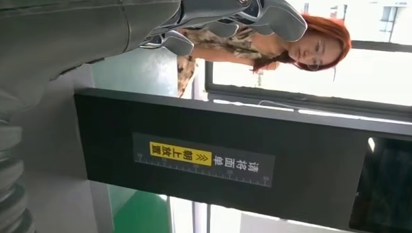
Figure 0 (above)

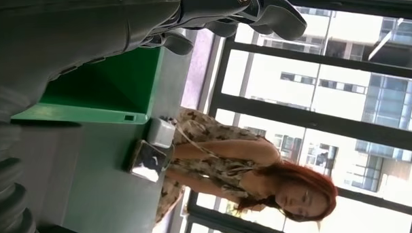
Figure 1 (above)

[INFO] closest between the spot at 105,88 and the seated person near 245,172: the spot at 105,88
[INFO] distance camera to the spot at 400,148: 2.73m
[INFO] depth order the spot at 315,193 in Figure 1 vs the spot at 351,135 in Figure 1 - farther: the spot at 351,135 in Figure 1
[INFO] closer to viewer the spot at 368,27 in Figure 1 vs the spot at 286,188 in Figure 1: the spot at 286,188 in Figure 1
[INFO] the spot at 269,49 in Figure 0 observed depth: 1.28m
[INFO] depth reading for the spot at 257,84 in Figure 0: 3.40m
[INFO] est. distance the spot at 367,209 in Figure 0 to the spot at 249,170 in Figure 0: 0.17m
